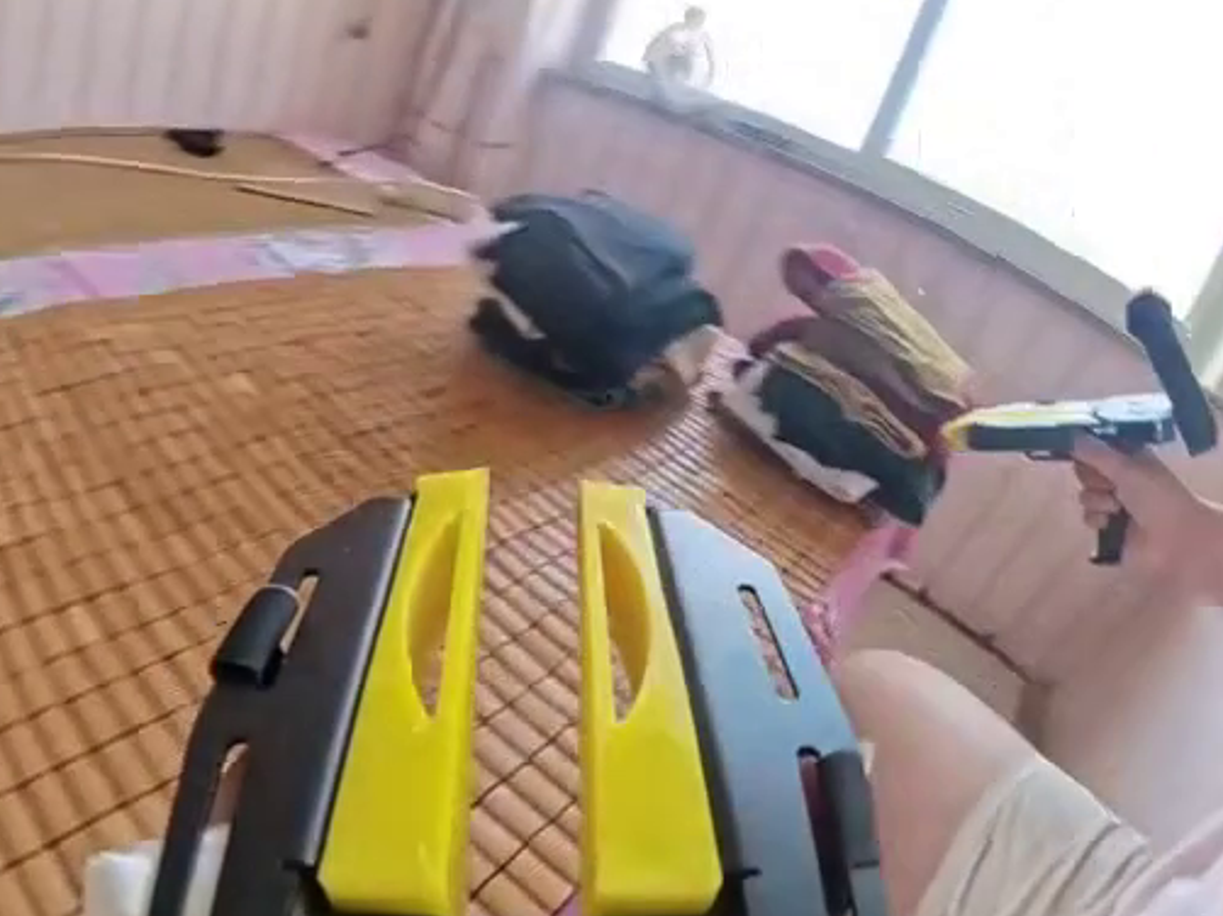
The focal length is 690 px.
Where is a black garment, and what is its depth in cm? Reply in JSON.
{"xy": [605, 293], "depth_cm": 76.5}
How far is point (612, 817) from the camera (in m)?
0.07
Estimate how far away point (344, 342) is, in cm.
85.7
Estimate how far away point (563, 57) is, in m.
2.02
